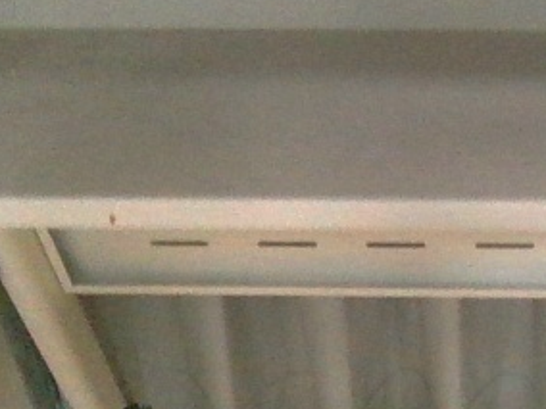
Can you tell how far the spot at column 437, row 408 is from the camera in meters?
0.733 metres
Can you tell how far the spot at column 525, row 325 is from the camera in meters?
0.714 metres
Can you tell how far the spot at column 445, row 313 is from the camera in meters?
0.676 metres
